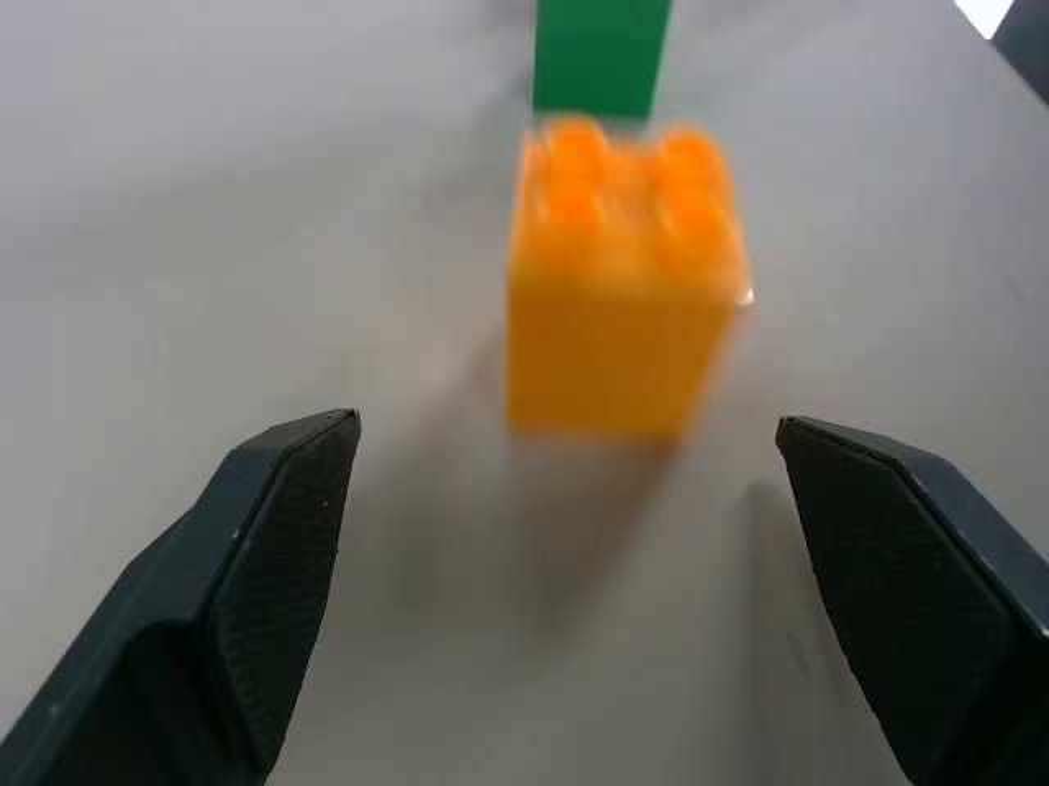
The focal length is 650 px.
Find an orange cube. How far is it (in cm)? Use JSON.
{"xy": [625, 280], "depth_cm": 8.5}
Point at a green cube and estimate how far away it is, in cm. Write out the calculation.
Pixel: (600, 56)
Edge pixels: (535, 56), (660, 61)
Size in pixels = √((660 − 535)² + (61 − 56)²) = 125 px
True size ≈ 3.0 cm
Depth = focal length × true size ÷ size in pixels = 650 × 3.0 ÷ 125 = 15.6 cm
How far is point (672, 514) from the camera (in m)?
0.10
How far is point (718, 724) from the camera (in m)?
0.08
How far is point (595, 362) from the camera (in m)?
0.10
